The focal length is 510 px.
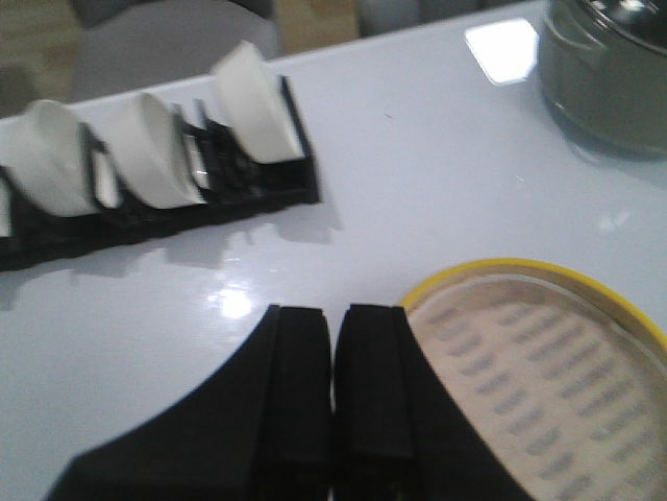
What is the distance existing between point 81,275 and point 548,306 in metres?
0.45

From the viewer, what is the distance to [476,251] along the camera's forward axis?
543mm

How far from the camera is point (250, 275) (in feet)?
1.75

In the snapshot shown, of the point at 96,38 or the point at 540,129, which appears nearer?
the point at 540,129

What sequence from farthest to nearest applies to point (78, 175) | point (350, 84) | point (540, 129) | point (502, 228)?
point (350, 84) → point (540, 129) → point (502, 228) → point (78, 175)

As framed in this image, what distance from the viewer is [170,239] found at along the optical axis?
557 mm

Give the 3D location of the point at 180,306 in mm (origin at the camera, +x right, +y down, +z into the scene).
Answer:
(-155, 80, 516)

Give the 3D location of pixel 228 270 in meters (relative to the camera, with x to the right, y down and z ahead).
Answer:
(-0.111, 0.046, 0.536)

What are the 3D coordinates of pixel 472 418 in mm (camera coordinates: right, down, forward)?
(103, 142, 383)

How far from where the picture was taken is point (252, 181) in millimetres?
569

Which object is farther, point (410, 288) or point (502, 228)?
point (502, 228)

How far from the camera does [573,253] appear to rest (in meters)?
0.54

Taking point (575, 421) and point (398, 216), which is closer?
point (575, 421)

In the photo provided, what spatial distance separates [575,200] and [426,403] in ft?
1.82

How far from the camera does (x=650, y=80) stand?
50.2cm

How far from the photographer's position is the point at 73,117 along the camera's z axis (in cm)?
54.0

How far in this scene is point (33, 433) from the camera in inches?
17.89

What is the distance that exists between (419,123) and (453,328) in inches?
12.38

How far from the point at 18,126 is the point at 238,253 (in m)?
0.24

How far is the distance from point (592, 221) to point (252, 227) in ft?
1.21

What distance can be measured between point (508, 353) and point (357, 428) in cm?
35.3

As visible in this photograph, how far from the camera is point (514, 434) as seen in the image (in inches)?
14.89

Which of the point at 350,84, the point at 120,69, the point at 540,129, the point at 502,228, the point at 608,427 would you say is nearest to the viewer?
the point at 608,427
